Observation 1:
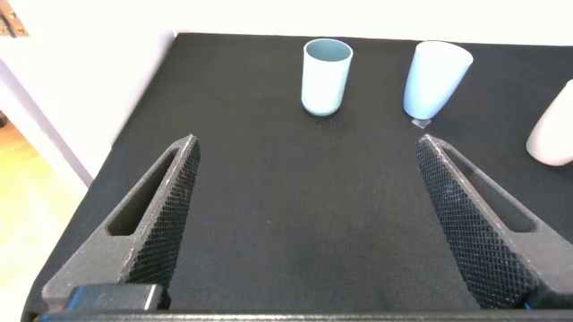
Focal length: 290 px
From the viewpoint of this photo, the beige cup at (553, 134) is 15.1 in away.
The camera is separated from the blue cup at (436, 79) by 16.1 in.
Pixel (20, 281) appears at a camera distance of 39.3 in.
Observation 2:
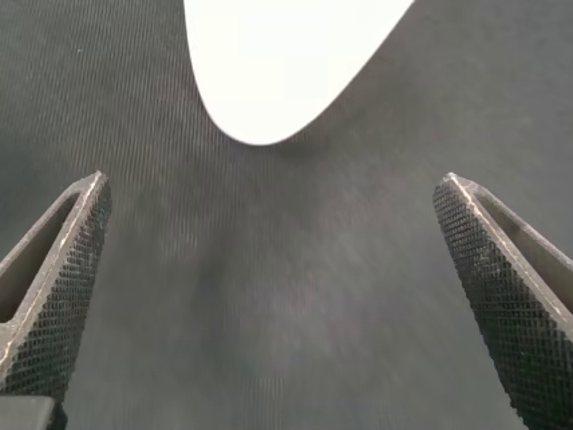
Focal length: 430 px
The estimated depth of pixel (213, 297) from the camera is 7.1 in.
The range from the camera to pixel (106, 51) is 7.9 in.
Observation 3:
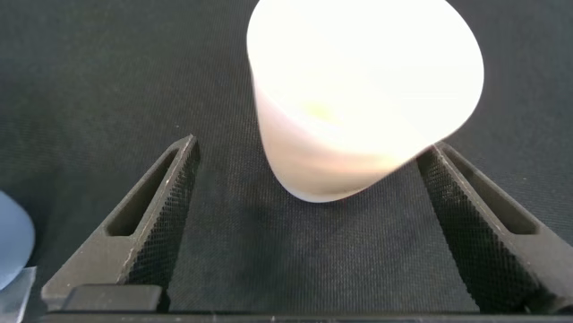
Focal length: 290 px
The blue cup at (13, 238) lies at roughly 5.4 in from the camera.
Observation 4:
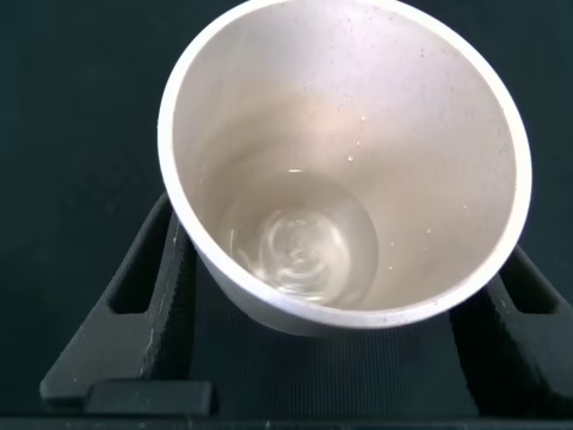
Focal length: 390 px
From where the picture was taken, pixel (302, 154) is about 5.3 in away.
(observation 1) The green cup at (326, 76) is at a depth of 16.2 in.
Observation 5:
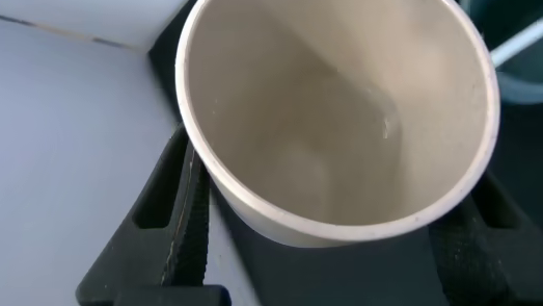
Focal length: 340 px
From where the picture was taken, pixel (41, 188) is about 11.1 in away.
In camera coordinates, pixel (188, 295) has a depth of 2.5 in.
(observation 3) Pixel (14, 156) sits 6.3 in from the camera.
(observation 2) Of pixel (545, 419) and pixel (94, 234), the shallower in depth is pixel (545, 419).
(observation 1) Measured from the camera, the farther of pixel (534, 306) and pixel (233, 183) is pixel (233, 183).
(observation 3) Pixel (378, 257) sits 6.4 in from the camera.
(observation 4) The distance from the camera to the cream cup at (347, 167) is 5.3 in.
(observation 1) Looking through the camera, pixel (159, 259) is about 3.3 in away.
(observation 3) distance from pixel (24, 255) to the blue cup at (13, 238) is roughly 0.4 in
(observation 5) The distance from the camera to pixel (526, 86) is 5.7 in.
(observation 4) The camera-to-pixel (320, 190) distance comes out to 5.7 in.
